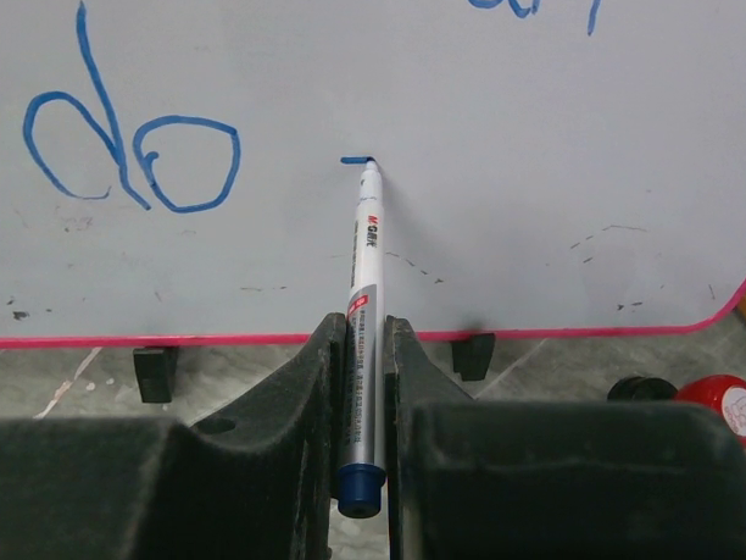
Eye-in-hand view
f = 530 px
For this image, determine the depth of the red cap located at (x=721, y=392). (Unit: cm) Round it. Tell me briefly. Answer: It's 25 cm away.
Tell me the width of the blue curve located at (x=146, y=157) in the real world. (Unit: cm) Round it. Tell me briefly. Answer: My estimate is 4 cm.
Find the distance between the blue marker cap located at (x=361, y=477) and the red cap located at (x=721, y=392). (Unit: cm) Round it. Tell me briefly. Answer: I'd say 22 cm.
